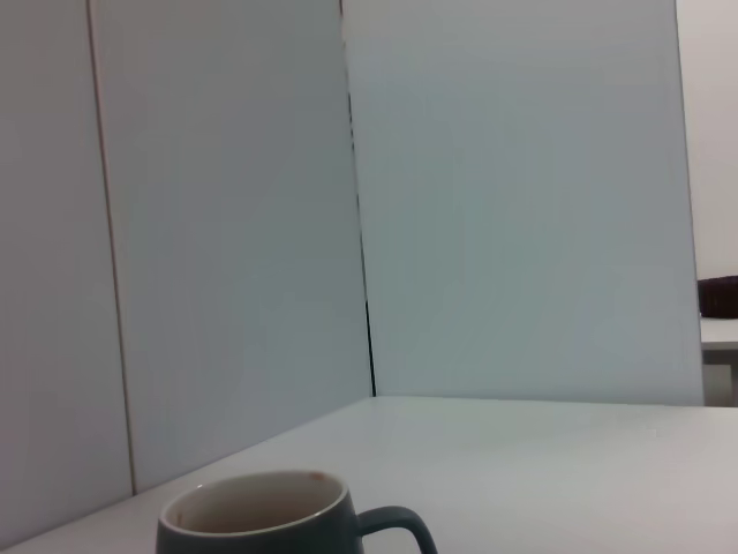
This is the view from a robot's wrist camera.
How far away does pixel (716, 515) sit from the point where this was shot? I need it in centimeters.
45.5 centimeters
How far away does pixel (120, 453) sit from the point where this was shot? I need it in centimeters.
59.1 centimeters
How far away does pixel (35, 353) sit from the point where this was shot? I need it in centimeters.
52.5 centimeters
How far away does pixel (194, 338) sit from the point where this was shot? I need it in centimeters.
66.2 centimeters
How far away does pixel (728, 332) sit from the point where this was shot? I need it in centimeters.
146.1 centimeters
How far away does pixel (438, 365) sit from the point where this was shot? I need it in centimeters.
89.6 centimeters
